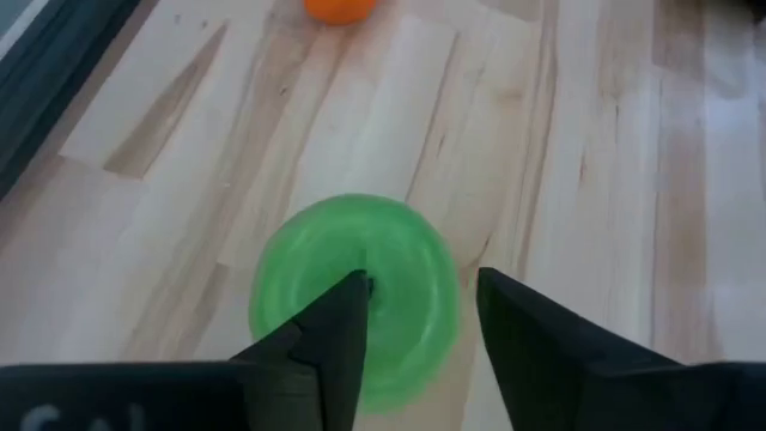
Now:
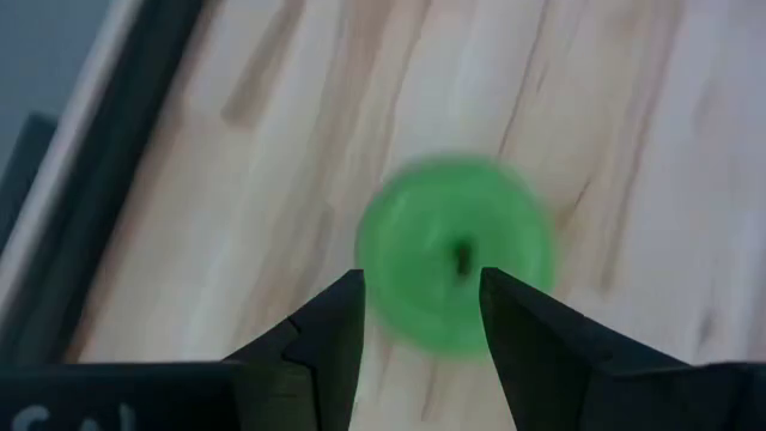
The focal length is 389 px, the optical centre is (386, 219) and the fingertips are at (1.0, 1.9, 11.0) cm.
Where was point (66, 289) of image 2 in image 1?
out of view
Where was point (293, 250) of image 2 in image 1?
[175, 309]
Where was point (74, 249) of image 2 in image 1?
out of view
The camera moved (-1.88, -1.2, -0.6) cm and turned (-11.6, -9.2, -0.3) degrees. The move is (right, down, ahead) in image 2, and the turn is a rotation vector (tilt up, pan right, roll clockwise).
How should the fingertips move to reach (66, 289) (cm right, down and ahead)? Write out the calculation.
In image 1: out of view, so can't triangulate
Depth ≈ 18.4 cm
Right of the camera ≈ -15.4 cm
Down from the camera ≈ 3.3 cm
Offset = (right, down, depth) - fingertips = (-15.4, 3.3, 18.4) - (1.0, 1.9, 11.0) = (-16.4, 1.4, 7.4) cm
If I closed now, would that point be between the fingertips? no
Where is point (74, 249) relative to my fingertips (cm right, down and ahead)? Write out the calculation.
In image 1: out of view, so can't triangulate
Depth ≈ 18.4 cm
Right of the camera ≈ -15.0 cm
Down from the camera ≈ 1.4 cm
Offset = (right, down, depth) - fingertips = (-15.0, 1.4, 18.4) - (1.0, 1.9, 11.0) = (-16.0, -0.5, 7.4) cm
If I closed now, would that point be between the fingertips? no
